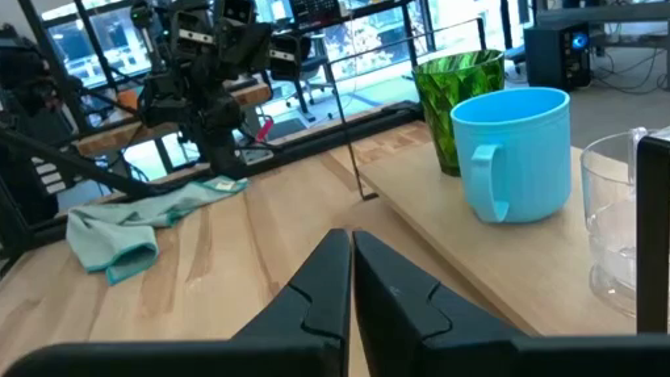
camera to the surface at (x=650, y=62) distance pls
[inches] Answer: 125.9 in.
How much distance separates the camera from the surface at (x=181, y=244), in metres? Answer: 0.563 m.
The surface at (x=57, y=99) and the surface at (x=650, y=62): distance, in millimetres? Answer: 3829 mm.
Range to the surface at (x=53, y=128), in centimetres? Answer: 167.8 cm.
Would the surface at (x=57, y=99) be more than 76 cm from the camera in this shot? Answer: Yes.
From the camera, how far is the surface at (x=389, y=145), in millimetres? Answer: 720 mm.
